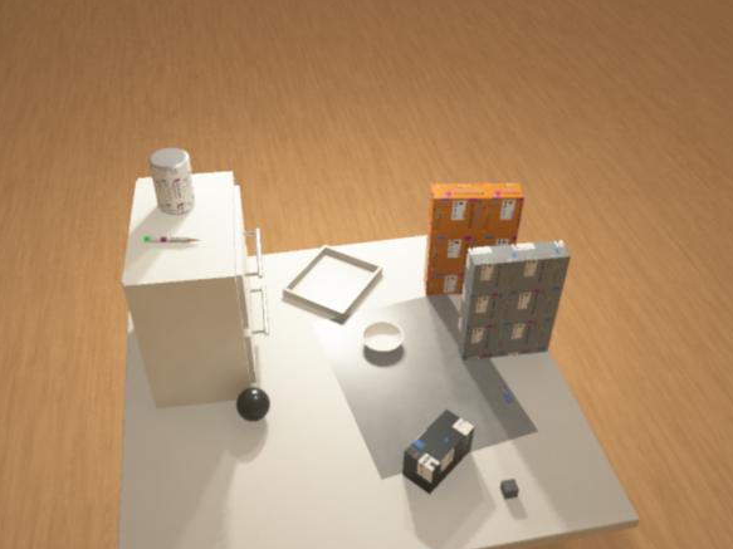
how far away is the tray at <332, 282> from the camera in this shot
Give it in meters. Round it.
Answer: About 1.8 meters from the camera.
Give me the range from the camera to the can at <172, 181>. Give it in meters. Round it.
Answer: Estimated at 1.4 meters.
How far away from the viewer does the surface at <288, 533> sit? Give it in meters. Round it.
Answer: I'd estimate 1.3 meters.
